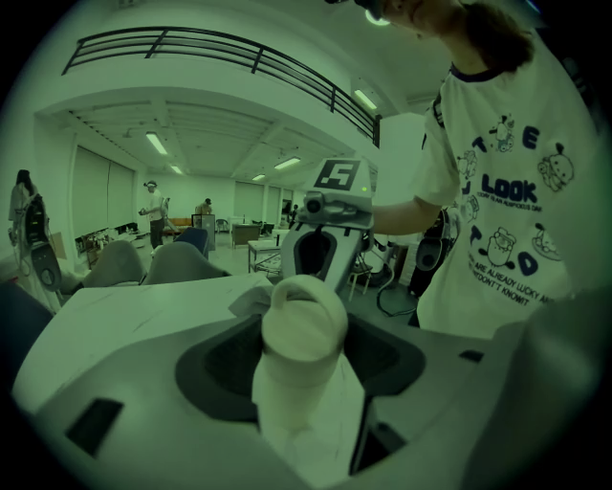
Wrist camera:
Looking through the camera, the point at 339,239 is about 0.16 meters away.
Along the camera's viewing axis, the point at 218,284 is 0.41 meters out.
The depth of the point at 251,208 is 5.10 meters.
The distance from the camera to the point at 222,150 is 3.14 meters.
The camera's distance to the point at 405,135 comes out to 2.35 meters.
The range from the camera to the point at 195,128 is 1.91 meters.
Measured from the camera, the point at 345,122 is 2.08 meters away.
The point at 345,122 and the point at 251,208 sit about 4.12 meters from each other.
